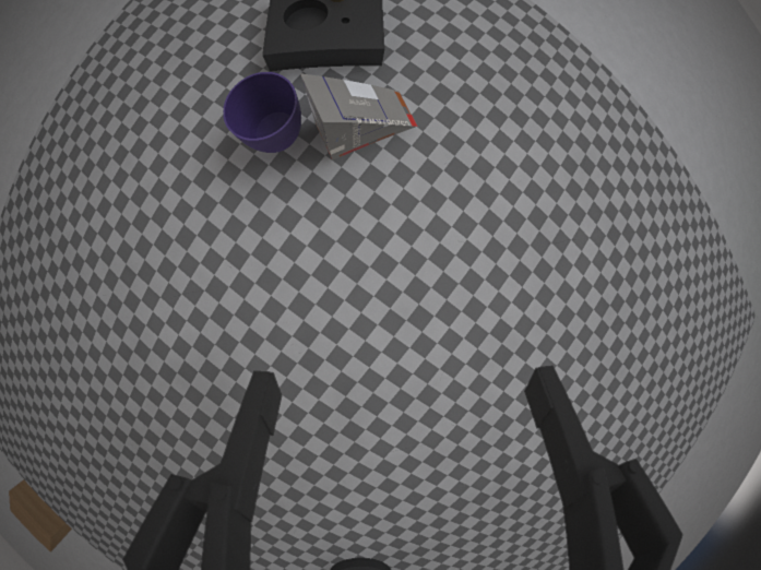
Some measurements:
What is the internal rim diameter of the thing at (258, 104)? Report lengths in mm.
59 millimeters
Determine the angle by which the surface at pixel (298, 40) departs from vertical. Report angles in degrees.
90°
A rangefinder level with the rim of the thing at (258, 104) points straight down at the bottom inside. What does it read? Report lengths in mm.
65 millimeters
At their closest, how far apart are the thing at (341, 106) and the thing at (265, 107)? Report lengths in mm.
8 millimeters
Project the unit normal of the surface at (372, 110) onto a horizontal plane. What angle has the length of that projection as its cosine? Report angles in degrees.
42°
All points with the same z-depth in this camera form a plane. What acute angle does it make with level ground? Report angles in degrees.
7°
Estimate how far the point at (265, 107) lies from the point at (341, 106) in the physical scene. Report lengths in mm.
107 millimeters
